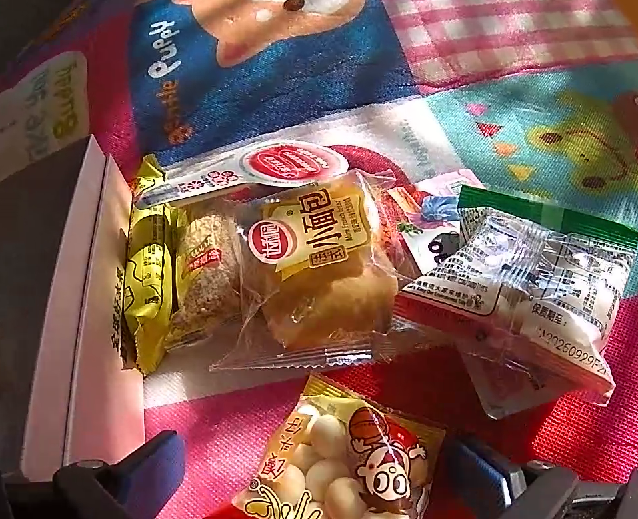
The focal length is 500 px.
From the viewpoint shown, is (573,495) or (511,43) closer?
(573,495)

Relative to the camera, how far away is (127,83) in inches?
13.73

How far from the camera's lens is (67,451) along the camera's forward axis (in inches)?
4.97

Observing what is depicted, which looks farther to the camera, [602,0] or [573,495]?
[602,0]

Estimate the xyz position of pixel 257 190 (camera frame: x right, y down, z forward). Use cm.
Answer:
(-3.0, -3.4, 24.0)

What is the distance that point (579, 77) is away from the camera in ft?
0.975

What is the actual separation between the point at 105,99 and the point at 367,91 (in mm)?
197

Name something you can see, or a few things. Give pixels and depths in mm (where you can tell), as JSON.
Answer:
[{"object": "round lidded cup", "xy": [286, 167], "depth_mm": 254}, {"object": "yellow bar", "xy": [149, 283], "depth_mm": 206}, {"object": "sesame bar", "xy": [203, 283], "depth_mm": 203}, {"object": "clear packet", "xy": [526, 283]}, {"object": "wrapped bun", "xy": [319, 270], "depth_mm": 174}, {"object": "box", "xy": [86, 270], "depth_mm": 183}]

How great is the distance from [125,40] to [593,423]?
0.413m

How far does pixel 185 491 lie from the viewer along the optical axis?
162 mm

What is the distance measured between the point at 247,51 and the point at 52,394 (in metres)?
0.286

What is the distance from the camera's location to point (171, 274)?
0.223m

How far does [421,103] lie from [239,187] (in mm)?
144

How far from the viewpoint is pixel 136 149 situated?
0.339 metres

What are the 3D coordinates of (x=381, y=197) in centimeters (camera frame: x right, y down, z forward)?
(2.7, -2.8, 22.0)

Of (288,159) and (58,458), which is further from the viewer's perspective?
(288,159)

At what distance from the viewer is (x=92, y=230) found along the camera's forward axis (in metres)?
0.201

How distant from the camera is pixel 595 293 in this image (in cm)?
13.9
